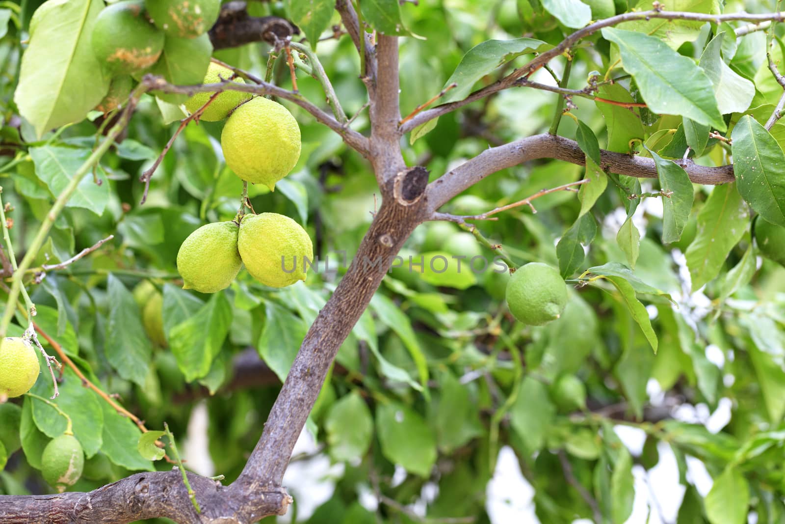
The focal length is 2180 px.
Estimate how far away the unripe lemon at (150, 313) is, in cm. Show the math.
Endpoints: (143, 280), (164, 347)
Real size ≈ 7.3 cm
Apparent size = √((164 - 143)² + (347 - 280)²) = 70 px
Depth = focal length × real size / apparent size = 2180 × 7.3 / 70 = 227.3 cm
